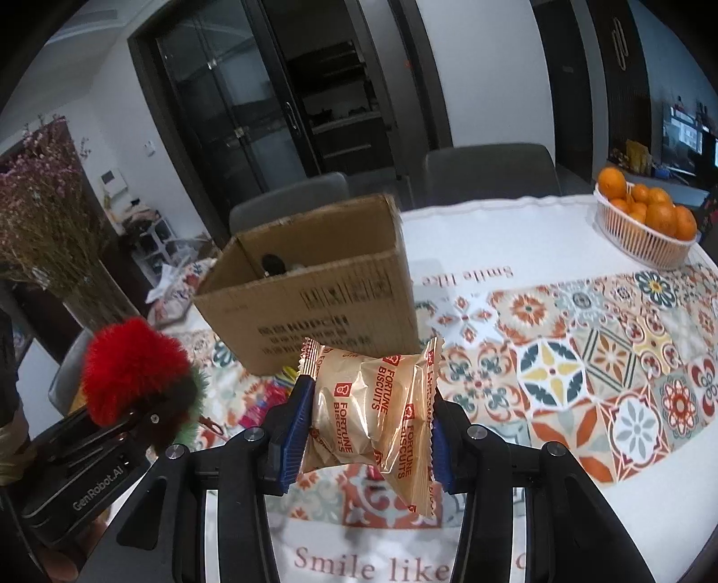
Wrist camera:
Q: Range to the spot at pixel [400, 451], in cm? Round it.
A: 9 cm
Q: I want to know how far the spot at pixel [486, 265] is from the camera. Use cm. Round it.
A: 40 cm
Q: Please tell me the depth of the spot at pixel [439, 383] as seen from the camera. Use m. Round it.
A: 0.29 m
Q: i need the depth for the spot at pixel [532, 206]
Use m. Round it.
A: 0.49 m
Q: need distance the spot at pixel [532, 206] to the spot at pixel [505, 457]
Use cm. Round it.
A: 61 cm
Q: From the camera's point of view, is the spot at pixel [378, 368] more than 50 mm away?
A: yes
